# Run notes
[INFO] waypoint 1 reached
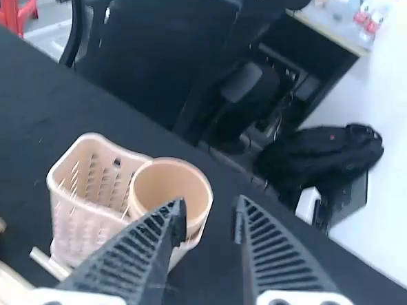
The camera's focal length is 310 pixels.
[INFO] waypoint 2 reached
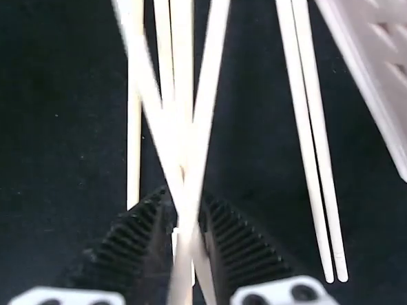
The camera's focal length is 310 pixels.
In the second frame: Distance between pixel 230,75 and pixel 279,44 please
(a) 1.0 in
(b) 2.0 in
(a) 1.0 in
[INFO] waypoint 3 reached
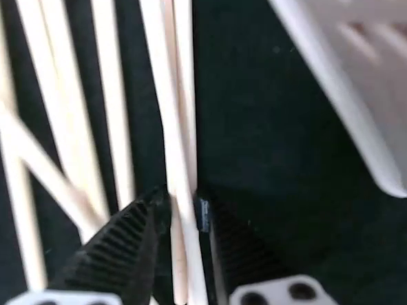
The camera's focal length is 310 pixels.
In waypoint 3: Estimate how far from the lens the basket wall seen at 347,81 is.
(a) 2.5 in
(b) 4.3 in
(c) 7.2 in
(b) 4.3 in
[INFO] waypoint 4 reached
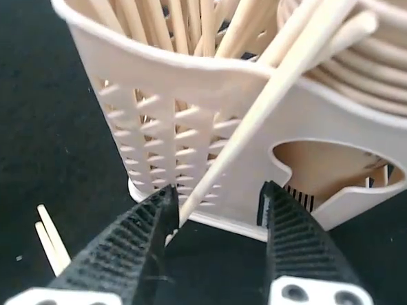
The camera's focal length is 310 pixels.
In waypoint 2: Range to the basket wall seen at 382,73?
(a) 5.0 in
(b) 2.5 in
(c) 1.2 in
(a) 5.0 in
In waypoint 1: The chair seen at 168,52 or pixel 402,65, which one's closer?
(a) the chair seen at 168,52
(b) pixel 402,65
(a) the chair seen at 168,52
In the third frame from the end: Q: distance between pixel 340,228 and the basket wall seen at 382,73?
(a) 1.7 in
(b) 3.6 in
(b) 3.6 in
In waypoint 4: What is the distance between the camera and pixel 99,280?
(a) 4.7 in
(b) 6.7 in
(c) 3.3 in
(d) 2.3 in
(c) 3.3 in
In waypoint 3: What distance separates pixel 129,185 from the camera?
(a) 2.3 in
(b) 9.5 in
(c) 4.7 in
(c) 4.7 in
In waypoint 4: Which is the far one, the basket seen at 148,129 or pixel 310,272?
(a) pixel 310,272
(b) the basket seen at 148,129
(b) the basket seen at 148,129
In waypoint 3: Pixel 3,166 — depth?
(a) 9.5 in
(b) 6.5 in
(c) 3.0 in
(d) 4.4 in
(d) 4.4 in
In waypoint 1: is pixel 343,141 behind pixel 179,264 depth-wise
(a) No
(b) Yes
(b) Yes
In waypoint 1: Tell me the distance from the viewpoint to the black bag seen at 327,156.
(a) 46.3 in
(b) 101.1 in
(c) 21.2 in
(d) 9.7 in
(a) 46.3 in
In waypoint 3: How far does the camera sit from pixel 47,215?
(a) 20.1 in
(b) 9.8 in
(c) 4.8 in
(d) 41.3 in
(c) 4.8 in
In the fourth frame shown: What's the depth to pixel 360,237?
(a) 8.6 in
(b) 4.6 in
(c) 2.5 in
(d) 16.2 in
(a) 8.6 in
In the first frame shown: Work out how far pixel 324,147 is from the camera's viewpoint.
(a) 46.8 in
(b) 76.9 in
(a) 46.8 in
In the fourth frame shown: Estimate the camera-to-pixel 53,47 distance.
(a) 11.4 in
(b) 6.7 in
(a) 11.4 in
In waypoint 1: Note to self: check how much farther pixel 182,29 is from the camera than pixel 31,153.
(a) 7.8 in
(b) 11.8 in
(a) 7.8 in
